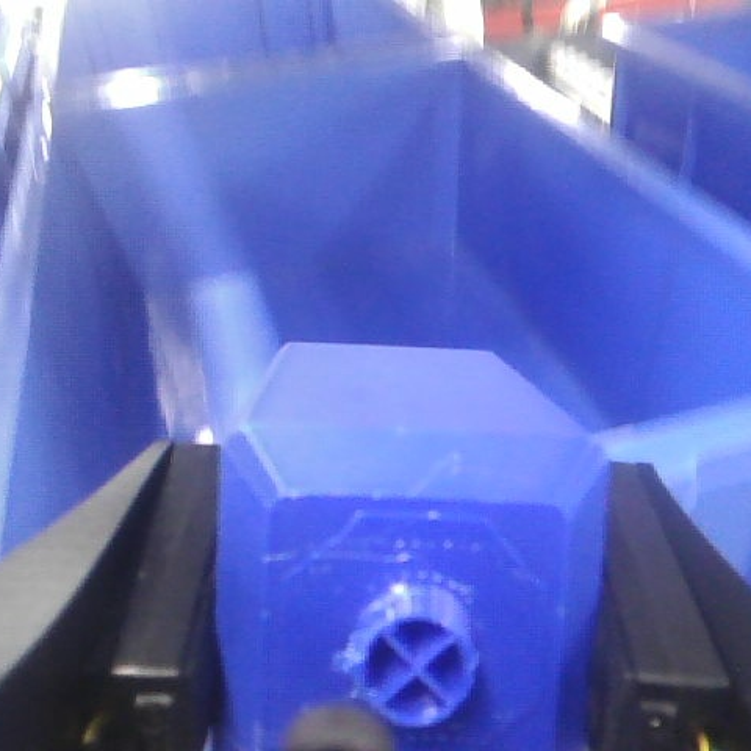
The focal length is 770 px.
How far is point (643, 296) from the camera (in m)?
0.444
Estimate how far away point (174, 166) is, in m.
0.615
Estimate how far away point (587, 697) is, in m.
0.086
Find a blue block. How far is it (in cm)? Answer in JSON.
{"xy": [412, 523], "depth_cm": 7.6}
